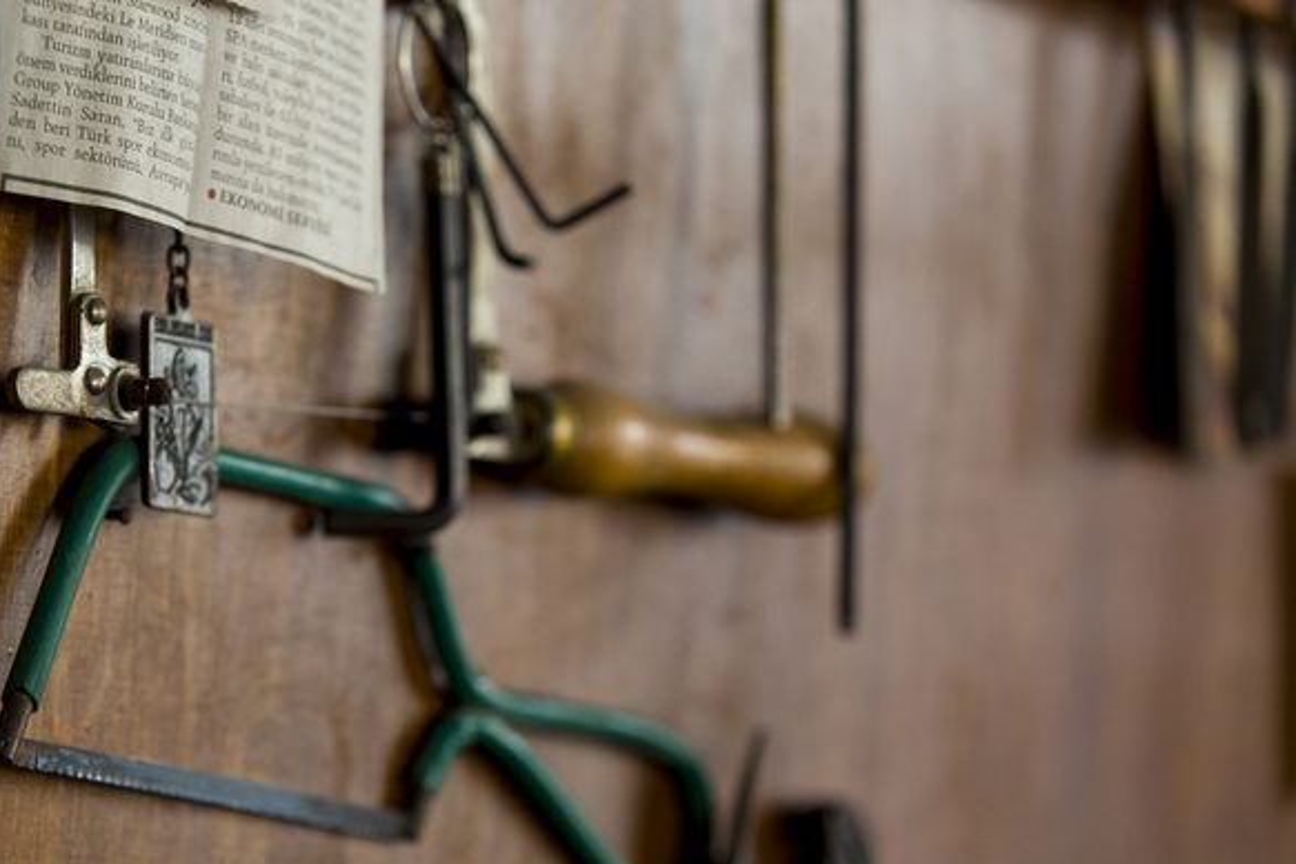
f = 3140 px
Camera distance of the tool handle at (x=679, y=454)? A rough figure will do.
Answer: 87 cm
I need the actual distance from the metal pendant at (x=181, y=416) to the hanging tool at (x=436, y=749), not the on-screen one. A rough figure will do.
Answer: 13 cm
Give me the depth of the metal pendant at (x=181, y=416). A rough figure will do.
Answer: 75 cm
